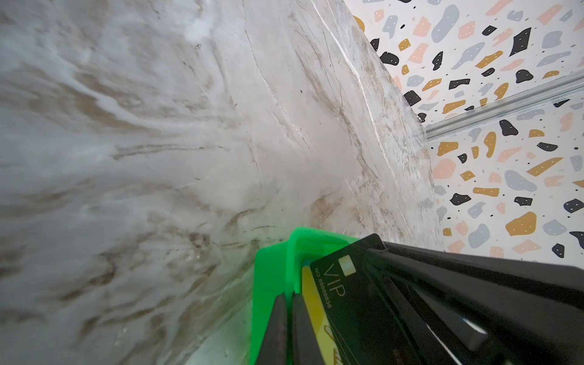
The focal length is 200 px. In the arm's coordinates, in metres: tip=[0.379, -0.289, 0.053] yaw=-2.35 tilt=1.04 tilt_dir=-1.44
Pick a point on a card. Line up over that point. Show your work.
Card: at (335, 284)
Going straight down, the gripper lands at: (256, 298)
Offset right in the image ≈ 0.049 m
Offset up in the image ≈ 0.003 m
Image right, in the arm's axes = (cos(yaw), sin(yaw)) = (cos(-2.35), sin(-2.35)) = (-0.703, -0.711)
Image up, in the arm's axes = (-sin(yaw), cos(yaw)) = (0.711, -0.703)
Move = offset right × image right + offset up × image up = 0.049 × (-0.703, -0.711) + 0.003 × (0.711, -0.703) = (-0.032, -0.037) m
Target = tip + move = (0.379, -0.289) + (-0.032, -0.037) = (0.347, -0.326) m
Length of the move = √((-0.032)² + (-0.037)²) = 0.049 m
Already lined up (within 0.02 m)? 0.049 ≥ 0.02, so no
